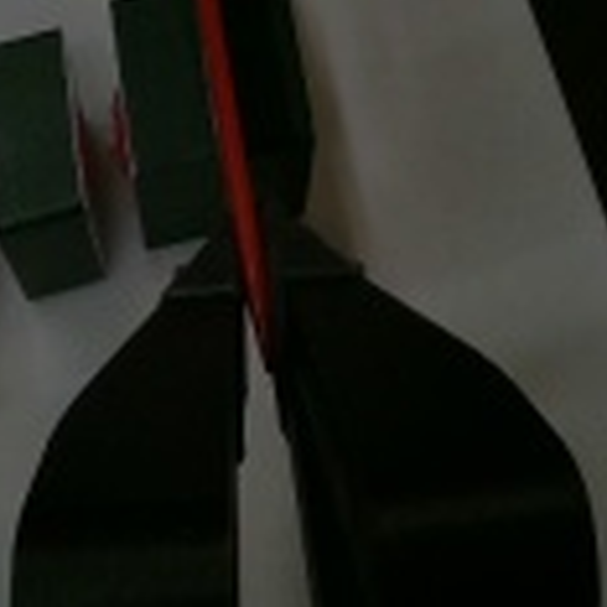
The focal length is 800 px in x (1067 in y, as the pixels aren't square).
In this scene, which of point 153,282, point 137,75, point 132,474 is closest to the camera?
point 132,474

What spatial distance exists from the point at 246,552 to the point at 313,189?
65mm

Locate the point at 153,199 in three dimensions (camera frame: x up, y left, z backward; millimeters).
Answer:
(17, 32, -169)

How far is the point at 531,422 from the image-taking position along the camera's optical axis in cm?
8.4

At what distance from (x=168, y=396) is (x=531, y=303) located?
12.5 cm

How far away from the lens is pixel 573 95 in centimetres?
20.7

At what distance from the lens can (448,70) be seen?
0.21 metres

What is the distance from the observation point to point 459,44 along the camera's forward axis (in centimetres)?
20.8

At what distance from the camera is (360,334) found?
10.2 centimetres

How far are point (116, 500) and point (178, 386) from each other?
1.9 cm

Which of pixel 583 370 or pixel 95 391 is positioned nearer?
pixel 95 391

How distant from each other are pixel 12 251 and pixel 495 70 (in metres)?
0.12

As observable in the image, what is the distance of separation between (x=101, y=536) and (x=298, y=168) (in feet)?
0.35

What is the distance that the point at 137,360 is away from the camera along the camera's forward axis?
96mm

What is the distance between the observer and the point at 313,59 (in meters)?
0.20

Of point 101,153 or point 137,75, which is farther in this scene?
point 101,153

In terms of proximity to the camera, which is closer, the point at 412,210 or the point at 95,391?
the point at 95,391

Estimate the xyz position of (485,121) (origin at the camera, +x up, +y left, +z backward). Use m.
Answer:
(0.035, -0.046, -0.203)

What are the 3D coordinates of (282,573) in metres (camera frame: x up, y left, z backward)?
(-0.042, 0.005, -0.177)

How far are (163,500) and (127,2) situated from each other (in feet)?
0.37

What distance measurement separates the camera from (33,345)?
184mm

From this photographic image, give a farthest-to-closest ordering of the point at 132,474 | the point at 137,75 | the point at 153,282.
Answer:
the point at 153,282
the point at 137,75
the point at 132,474

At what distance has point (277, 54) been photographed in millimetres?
166
